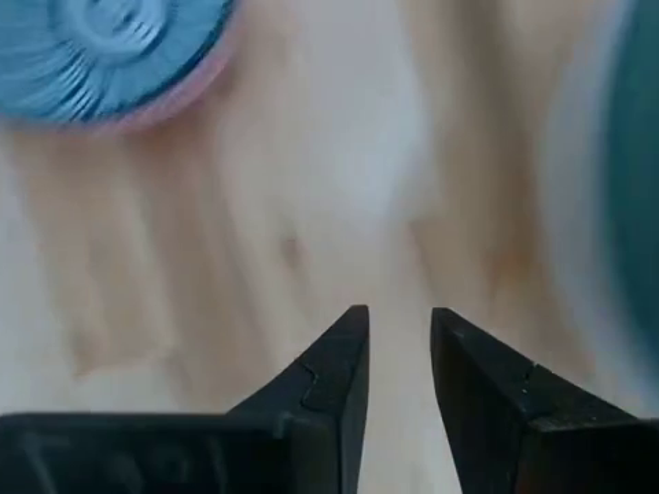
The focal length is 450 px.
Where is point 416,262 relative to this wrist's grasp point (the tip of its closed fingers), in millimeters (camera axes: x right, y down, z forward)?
(21, -13, 91)

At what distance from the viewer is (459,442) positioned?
83 millimetres

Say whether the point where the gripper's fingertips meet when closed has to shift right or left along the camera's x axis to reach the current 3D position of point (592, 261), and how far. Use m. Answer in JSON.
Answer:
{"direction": "right", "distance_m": 0.088}

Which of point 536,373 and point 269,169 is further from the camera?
point 269,169

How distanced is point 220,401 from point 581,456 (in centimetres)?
17.7

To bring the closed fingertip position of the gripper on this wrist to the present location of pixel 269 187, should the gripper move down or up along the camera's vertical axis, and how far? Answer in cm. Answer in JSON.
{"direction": "up", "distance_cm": 4.6}

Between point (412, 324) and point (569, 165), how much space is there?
0.093 metres

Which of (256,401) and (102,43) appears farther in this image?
(102,43)

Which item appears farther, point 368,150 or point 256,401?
point 368,150

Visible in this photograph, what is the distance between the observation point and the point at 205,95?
0.195 m

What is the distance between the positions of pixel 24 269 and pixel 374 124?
161 mm

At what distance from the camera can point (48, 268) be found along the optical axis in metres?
0.195

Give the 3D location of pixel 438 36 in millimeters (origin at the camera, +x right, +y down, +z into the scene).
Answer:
(49, -94, 196)

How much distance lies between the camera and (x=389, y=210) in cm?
19.8

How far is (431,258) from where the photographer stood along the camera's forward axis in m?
0.199

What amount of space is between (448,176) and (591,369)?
0.106m

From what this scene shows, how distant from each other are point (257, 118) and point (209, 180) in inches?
1.33

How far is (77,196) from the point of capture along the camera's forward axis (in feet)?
0.638

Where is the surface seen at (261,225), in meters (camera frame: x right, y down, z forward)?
(-0.029, -0.009, 0.197)

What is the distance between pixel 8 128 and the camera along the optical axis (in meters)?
0.193

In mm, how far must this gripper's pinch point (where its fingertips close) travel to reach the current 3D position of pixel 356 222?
95

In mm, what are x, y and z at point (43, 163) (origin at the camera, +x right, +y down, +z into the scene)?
(-119, -35, 194)

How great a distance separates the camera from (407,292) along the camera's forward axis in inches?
7.84

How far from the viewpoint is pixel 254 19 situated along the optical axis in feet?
0.637

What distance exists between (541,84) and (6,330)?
0.246m
